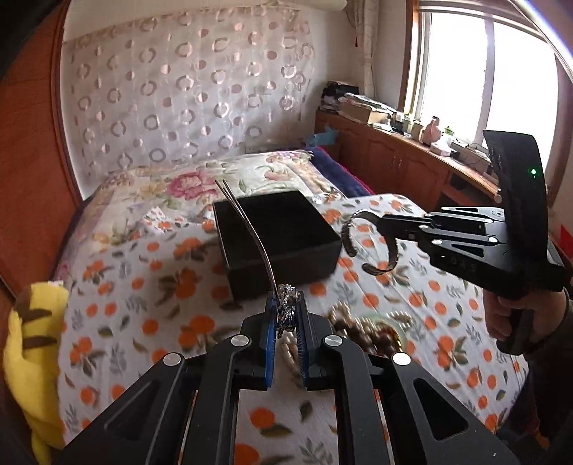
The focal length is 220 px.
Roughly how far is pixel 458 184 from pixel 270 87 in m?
1.744

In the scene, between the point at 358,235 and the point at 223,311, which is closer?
the point at 223,311

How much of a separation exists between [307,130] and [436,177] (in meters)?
1.450

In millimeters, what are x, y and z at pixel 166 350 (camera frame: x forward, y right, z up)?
(182, -123, -110)

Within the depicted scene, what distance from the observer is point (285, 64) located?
1548 mm

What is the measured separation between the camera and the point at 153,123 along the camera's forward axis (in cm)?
145.6

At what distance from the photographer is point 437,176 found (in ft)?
3.555

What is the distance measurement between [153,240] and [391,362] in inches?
13.72

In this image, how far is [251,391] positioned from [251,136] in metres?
2.152

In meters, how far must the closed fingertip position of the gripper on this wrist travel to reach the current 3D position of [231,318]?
0.117

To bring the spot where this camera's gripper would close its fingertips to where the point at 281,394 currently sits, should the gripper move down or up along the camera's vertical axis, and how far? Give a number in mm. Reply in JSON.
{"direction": "down", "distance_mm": 100}

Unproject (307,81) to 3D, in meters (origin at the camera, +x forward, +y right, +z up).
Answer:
(1.739, 0.209, 1.598)

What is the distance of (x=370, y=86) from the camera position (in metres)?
1.621

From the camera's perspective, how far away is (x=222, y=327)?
0.213 m

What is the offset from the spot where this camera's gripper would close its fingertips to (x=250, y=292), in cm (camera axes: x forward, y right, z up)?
(9.9, -3.8, -1.7)

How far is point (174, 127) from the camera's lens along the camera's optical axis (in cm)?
157.0

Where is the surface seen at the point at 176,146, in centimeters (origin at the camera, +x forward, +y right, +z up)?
(168.8, -99.5, 88.5)

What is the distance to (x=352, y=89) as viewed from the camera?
1.708 meters

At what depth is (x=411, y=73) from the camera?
1265 mm

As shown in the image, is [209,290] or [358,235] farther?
[358,235]

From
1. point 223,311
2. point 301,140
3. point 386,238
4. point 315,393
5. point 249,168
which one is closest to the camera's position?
point 315,393

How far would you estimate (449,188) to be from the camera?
1025 mm

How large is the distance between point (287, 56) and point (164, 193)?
170.3 centimetres

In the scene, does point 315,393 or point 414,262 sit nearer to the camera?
point 315,393

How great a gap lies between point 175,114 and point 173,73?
0.387 m

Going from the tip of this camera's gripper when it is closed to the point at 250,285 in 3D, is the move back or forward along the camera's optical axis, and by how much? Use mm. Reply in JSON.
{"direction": "forward", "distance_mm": 92}

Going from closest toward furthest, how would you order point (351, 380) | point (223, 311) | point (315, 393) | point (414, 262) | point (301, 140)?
1. point (351, 380)
2. point (315, 393)
3. point (223, 311)
4. point (414, 262)
5. point (301, 140)
